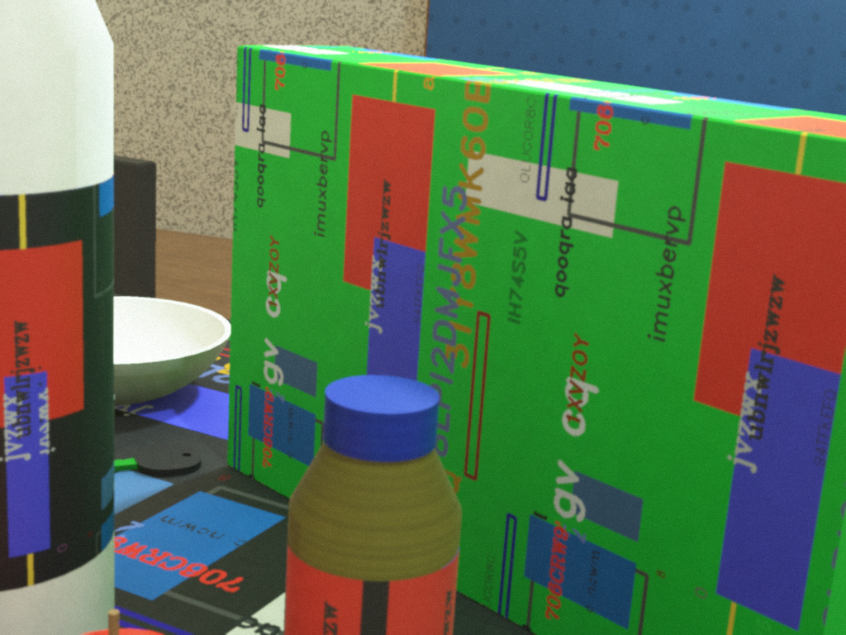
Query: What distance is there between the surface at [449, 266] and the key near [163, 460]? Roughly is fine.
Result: 18 centimetres
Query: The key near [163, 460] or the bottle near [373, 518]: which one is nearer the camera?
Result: the bottle
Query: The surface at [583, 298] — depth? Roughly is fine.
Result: 38 centimetres
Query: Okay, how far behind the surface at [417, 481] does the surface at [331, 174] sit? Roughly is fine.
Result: 14 centimetres
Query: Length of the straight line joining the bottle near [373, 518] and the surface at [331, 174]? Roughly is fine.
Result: 18 centimetres
